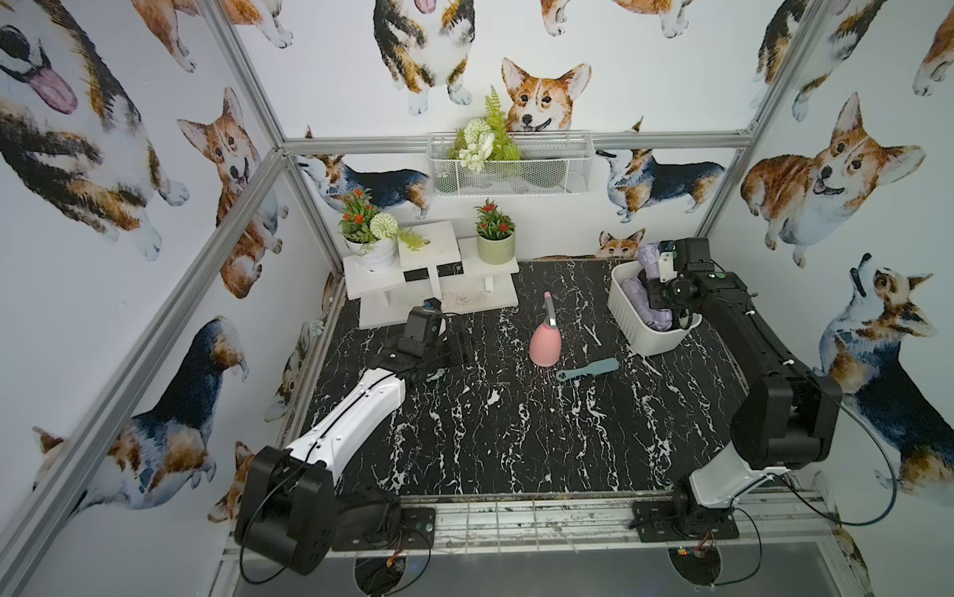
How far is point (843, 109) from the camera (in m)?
0.733
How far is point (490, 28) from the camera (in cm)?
78.5
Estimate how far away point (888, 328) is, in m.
0.651
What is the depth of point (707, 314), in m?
0.615
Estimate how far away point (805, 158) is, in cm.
82.2
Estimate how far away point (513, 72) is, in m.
0.846
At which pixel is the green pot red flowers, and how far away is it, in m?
(496, 231), 0.926 m
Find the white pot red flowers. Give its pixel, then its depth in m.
(373, 237), 0.898 m
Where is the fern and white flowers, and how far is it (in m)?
(481, 141), 0.805 m
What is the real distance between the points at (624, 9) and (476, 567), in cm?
117.6
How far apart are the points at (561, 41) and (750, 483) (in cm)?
89.0
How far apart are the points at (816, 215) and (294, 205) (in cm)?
127.3
